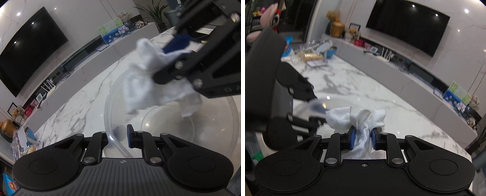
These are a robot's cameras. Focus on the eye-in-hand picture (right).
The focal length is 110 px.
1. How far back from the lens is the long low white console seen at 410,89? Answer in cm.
135.4 centimeters.
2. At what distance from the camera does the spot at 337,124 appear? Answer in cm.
12.5 centimeters.
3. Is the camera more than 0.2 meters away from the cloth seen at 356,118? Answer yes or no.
No.
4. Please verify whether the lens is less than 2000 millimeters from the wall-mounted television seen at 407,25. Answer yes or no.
Yes.
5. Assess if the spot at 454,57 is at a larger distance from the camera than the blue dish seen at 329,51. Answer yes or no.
Yes.
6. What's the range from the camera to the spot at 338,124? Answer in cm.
12.5 centimeters.
